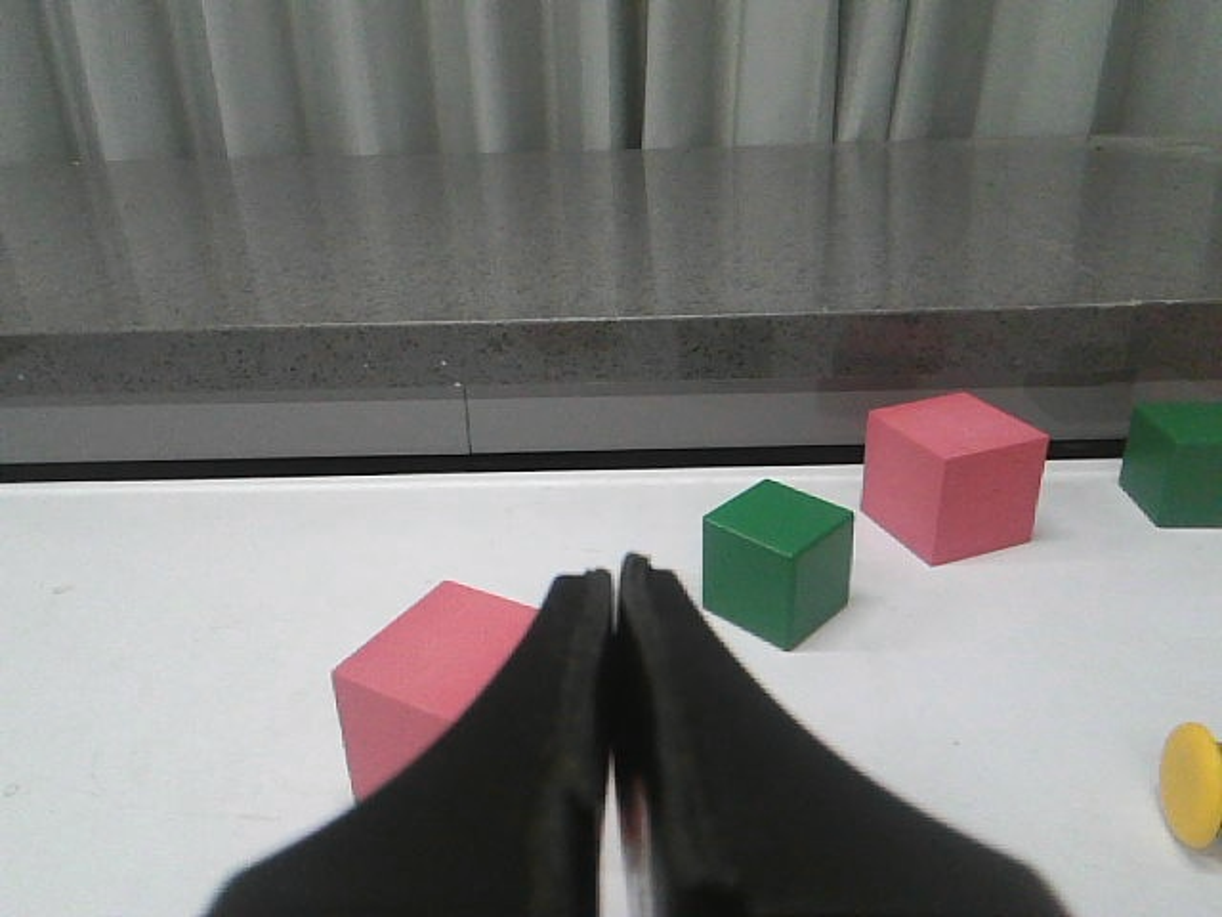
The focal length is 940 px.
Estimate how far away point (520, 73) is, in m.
1.108
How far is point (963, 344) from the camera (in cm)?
52.3
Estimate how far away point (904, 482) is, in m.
0.469
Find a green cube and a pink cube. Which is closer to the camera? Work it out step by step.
Green cube: pixel (778, 543), depth ≈ 39.4 cm
Pink cube: pixel (951, 463), depth ≈ 43.9 cm
Compare the depths: 39.4 < 43.9
Answer: green cube
